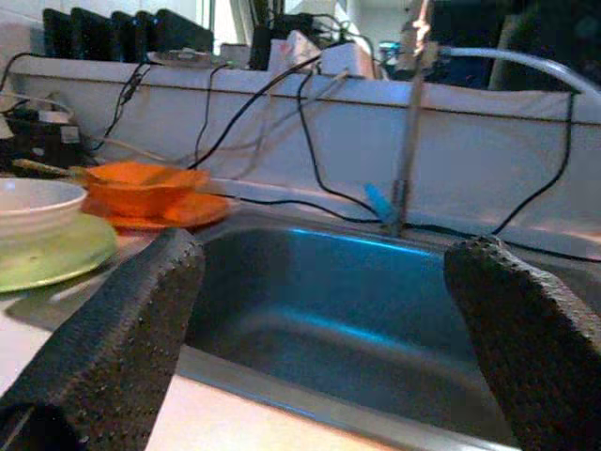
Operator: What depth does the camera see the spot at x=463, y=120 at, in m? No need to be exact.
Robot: About 0.56 metres.
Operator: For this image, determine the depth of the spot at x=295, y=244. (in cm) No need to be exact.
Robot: It's about 60 centimetres away.
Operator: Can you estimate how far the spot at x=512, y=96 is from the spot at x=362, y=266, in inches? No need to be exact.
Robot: My estimate is 13 inches.
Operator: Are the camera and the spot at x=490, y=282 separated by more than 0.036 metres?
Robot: Yes
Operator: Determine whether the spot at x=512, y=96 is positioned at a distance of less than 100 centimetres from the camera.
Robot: Yes
